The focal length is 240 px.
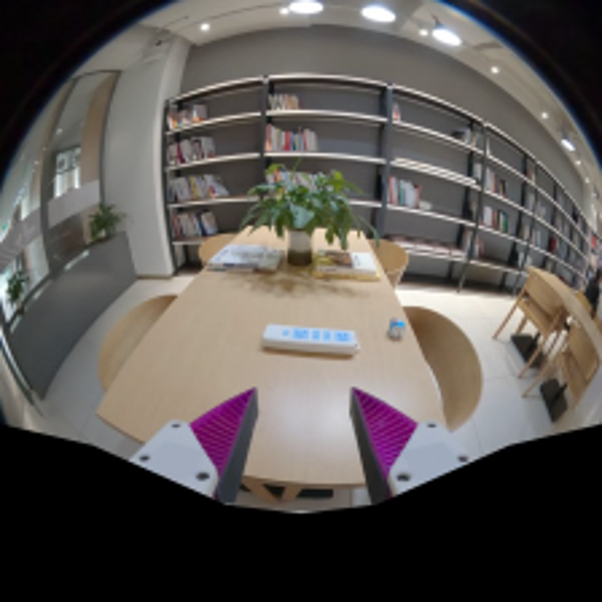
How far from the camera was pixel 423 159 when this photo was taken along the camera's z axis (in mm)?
1817

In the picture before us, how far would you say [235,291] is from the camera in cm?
69.4

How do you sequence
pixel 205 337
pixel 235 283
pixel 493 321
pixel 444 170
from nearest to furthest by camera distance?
1. pixel 205 337
2. pixel 235 283
3. pixel 444 170
4. pixel 493 321

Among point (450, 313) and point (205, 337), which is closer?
point (205, 337)

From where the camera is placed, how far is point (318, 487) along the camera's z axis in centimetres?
27.7

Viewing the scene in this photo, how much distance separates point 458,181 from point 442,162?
12.57 inches

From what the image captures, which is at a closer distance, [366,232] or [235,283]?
[235,283]

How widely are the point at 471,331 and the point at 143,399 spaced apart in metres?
2.242

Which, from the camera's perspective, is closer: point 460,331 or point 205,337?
point 205,337

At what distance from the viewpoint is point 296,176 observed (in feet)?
6.400

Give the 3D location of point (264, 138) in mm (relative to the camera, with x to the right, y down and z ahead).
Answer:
(-315, -1383, 1644)

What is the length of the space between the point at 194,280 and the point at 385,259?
0.979m

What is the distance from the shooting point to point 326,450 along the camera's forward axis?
0.308 metres

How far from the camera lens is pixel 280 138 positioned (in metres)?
1.742

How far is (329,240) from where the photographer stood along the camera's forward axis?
0.737 m

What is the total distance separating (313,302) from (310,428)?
372 millimetres

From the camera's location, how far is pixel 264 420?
352mm

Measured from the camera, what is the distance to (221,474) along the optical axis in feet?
0.222

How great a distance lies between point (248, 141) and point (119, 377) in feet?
7.563

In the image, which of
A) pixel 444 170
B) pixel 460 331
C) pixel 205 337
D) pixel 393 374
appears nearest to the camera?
pixel 393 374

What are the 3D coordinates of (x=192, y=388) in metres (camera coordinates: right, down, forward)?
(-0.209, 0.169, 0.393)

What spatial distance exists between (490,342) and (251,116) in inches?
114.39

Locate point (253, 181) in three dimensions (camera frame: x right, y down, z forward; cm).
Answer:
(-48.1, -120.0, 213.0)
